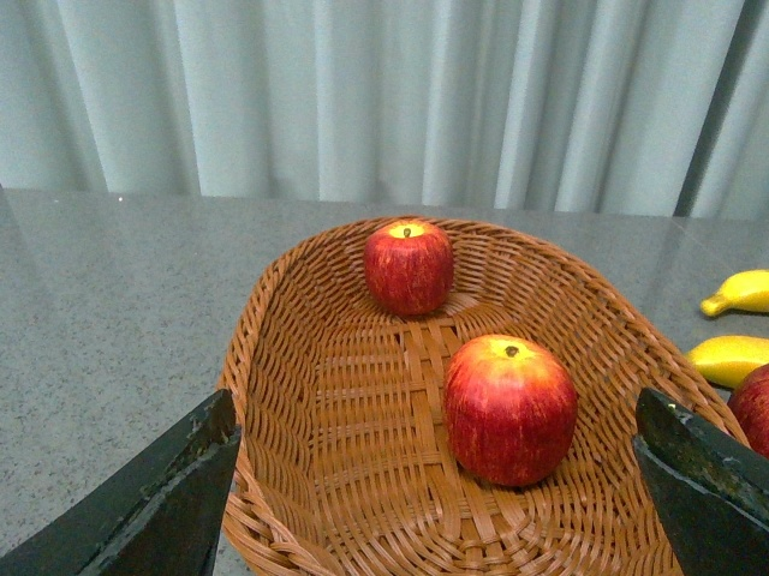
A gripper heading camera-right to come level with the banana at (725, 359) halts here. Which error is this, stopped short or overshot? stopped short
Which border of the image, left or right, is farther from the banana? left
